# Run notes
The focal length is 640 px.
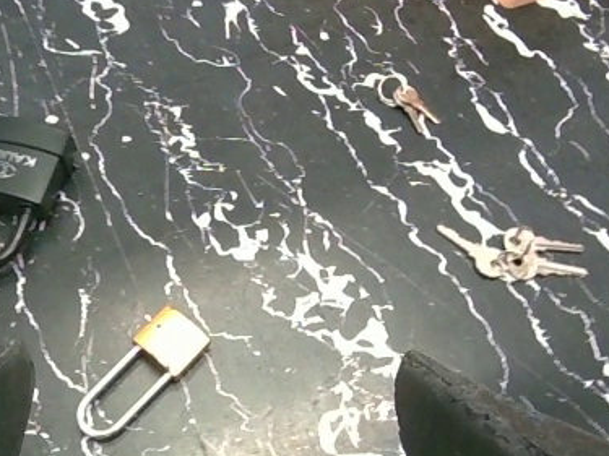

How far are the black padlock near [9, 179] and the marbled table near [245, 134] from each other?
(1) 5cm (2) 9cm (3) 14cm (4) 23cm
3
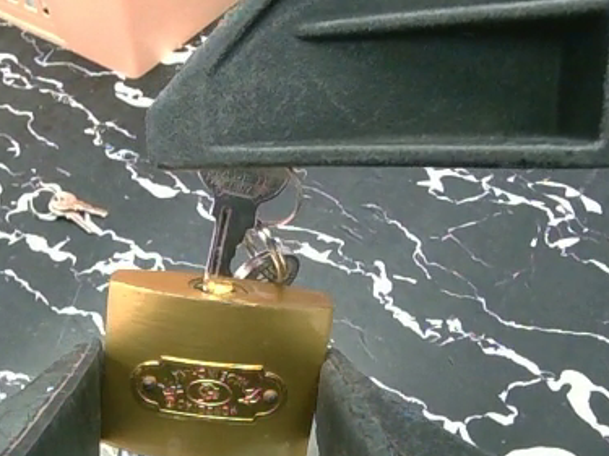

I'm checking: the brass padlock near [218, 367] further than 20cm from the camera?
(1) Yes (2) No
2
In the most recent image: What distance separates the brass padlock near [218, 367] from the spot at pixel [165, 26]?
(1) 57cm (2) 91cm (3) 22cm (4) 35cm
4
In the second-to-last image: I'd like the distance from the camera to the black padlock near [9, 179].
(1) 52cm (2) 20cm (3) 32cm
3
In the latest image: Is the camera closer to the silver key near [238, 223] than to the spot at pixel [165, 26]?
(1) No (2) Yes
2
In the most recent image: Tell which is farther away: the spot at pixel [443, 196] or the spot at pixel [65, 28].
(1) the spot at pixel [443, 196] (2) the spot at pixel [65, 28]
2
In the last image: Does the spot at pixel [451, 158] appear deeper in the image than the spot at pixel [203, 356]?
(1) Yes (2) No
2
